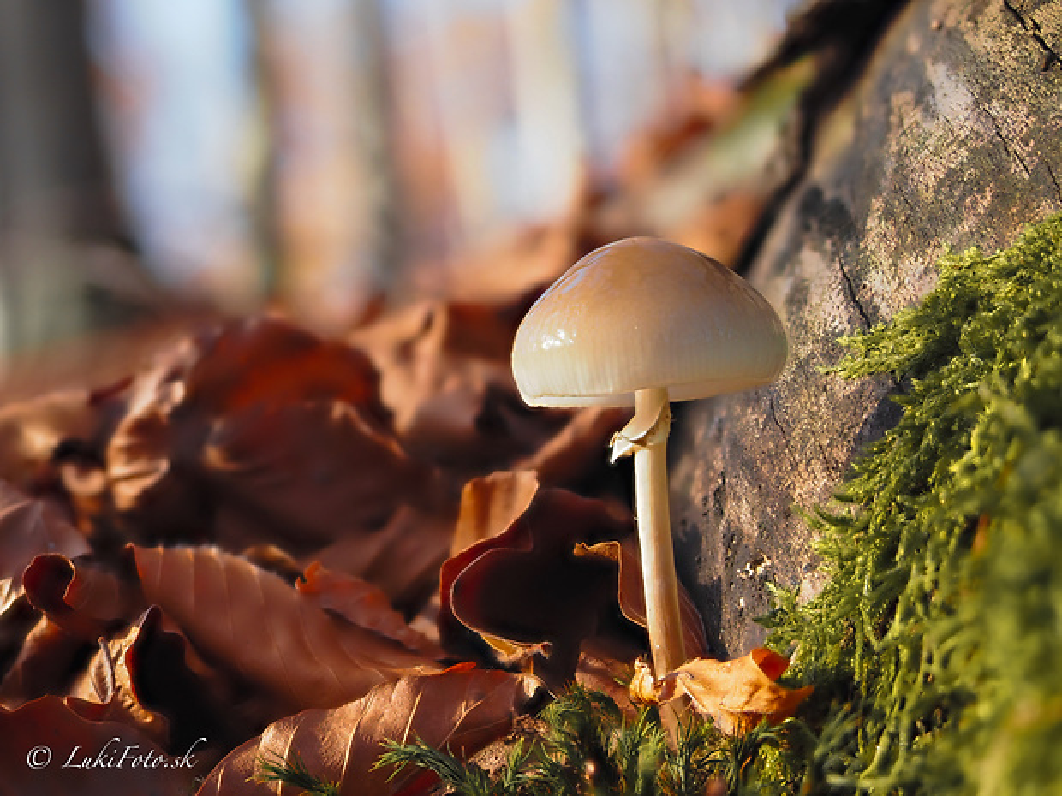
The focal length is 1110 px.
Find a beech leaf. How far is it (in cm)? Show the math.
Location: (268, 627)
Opposite edges: (137, 565), (435, 668)
Apparent size = sqrt((435 - 137)**2 + (668 - 565)**2) = 315 px
Physical size ~ 5.7 cm
Distance from the camera = focal length * physical size / apparent size = 1110 * 5.7 / 315 = 20.1 cm
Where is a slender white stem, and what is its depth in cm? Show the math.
Location: (656, 533)
Opposite edges: (650, 392), (667, 673)
Apparent size = sqrt((667 - 650)**2 + (673 - 392)**2) = 282 px
Physical size ~ 4.4 cm
Distance from the camera = focal length * physical size / apparent size = 1110 * 4.4 / 282 = 17.3 cm
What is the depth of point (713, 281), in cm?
16.2
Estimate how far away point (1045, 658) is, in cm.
10.1
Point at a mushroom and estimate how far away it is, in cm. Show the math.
Location: (646, 365)
Opposite edges: (643, 238), (660, 677)
Apparent size = sqrt((660 - 643)**2 + (677 - 238)**2) = 439 px
Physical size ~ 6.4 cm
Distance from the camera = focal length * physical size / apparent size = 1110 * 6.4 / 439 = 16.2 cm
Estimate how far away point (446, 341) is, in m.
0.278
